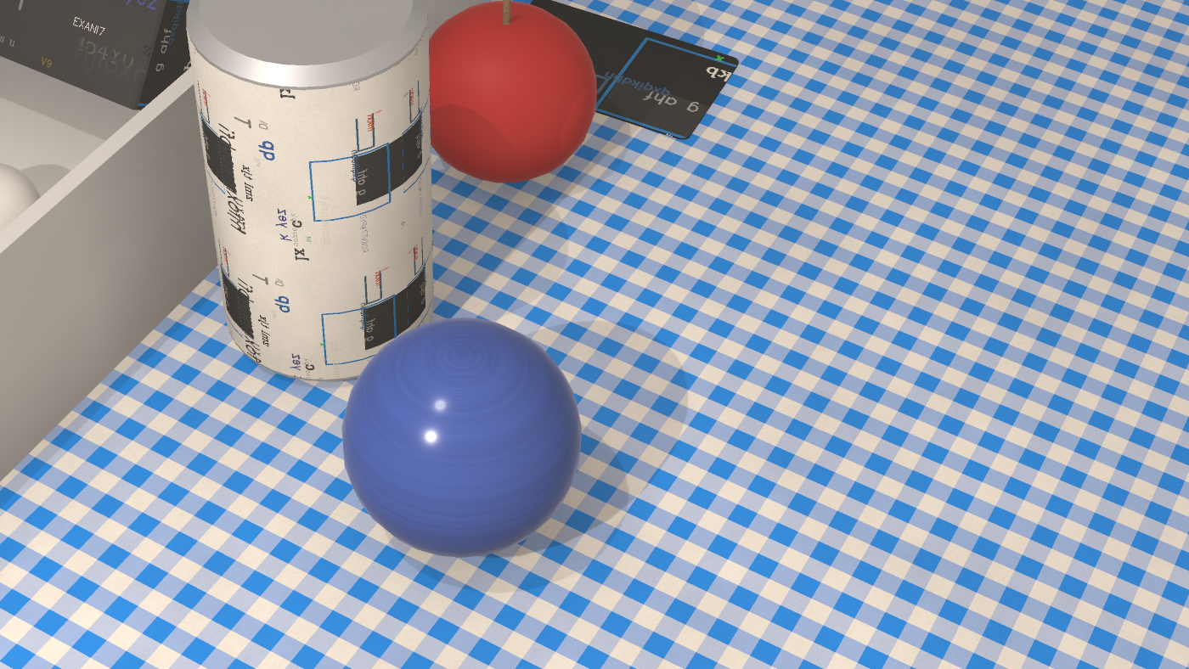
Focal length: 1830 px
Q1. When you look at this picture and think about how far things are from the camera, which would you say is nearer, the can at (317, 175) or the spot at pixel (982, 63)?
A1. the can at (317, 175)

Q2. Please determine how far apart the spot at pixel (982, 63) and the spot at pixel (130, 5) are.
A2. 31.7 cm

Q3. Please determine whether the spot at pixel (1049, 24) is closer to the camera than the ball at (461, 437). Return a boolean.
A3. false

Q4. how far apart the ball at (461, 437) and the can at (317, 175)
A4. 8.6 cm

